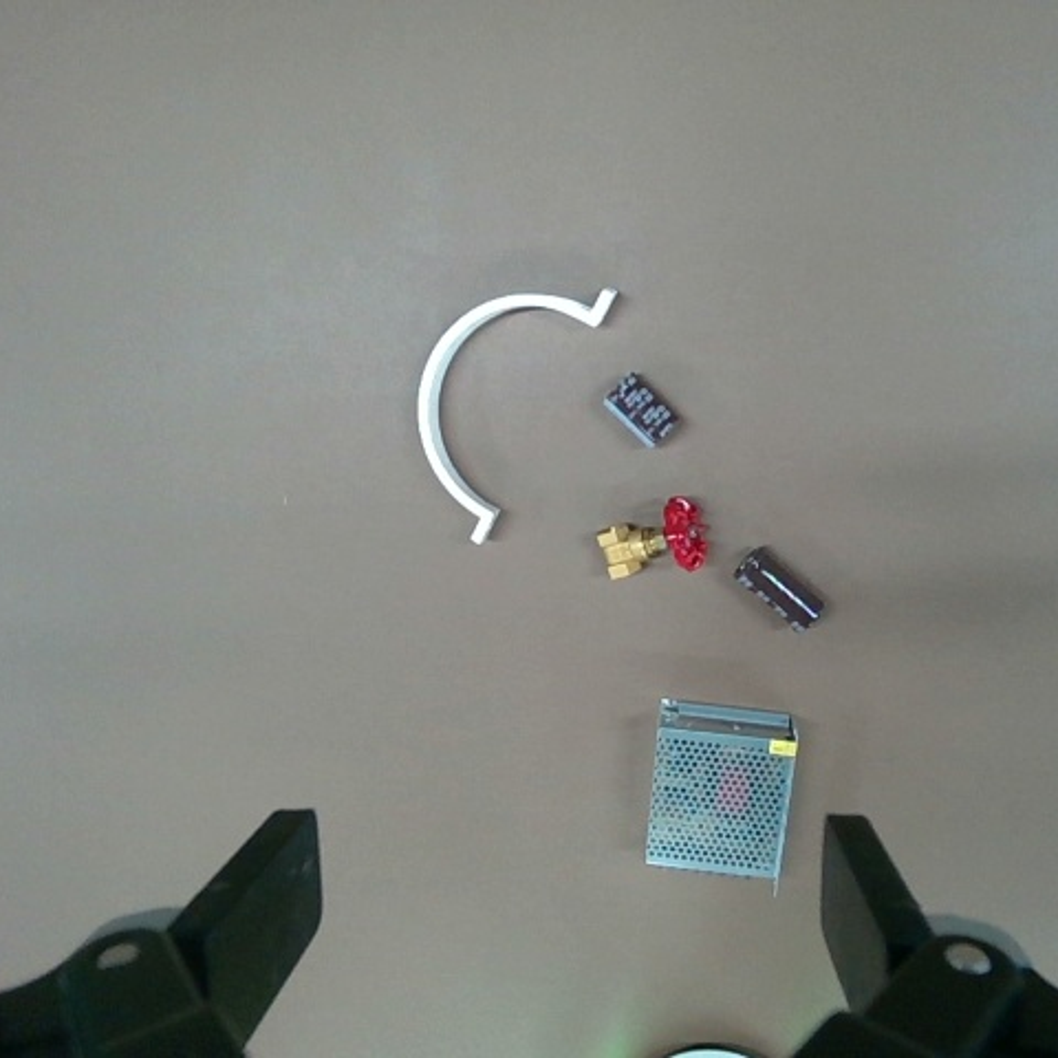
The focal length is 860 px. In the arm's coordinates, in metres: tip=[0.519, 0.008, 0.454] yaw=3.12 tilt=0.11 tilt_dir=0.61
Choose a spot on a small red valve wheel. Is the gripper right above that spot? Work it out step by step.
Small red valve wheel: at (684, 530)
Spot straight below the gripper: (664, 534)
Error right in the picture ~ 0.013 m
Error up in the picture ~ 0.003 m
Picture right, in the arm's axes = (cos(yaw), sin(yaw)) = (cos(3.12), sin(3.12)) = (-1.000, 0.022)
Picture up, in the arm's axes = (-sin(yaw), cos(yaw)) = (-0.022, -1.000)
Move = error right * picture right + error up * picture up = 0.013 * (-1.000, 0.022) + 0.003 * (-0.022, -1.000) = (-0.013, -0.003) m
Target = tip + move = (0.519, 0.008) + (-0.013, -0.003) = (0.506, 0.005) m
Distance to move = sqrt((-0.013)**2 + (-0.003)**2) = 0.013 m
Lined up (within 0.02 m)? 0.013 < 0.02, so yes
